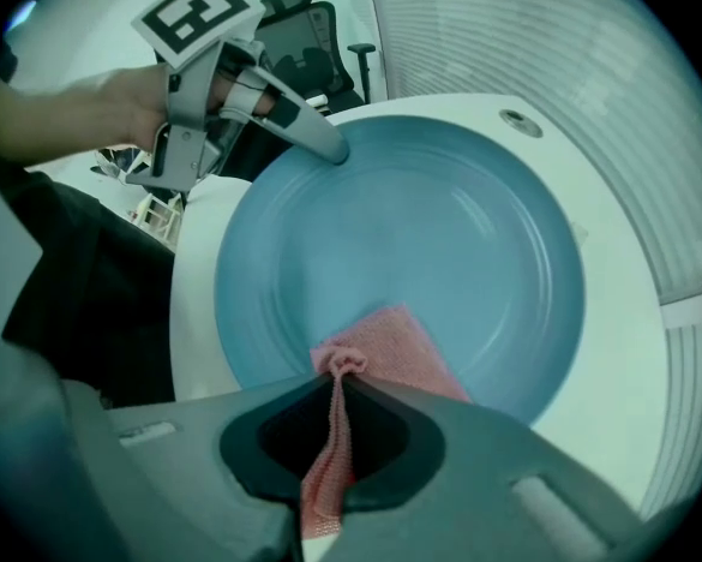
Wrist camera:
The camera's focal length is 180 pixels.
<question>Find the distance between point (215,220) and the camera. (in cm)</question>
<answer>18.9 cm</answer>
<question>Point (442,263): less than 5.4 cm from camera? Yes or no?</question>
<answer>no</answer>
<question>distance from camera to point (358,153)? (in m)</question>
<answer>0.140 m</answer>
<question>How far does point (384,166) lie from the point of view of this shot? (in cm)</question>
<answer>14.0 cm</answer>
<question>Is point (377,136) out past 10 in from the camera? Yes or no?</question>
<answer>no</answer>
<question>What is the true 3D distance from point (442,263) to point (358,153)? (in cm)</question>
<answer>11.7 cm</answer>
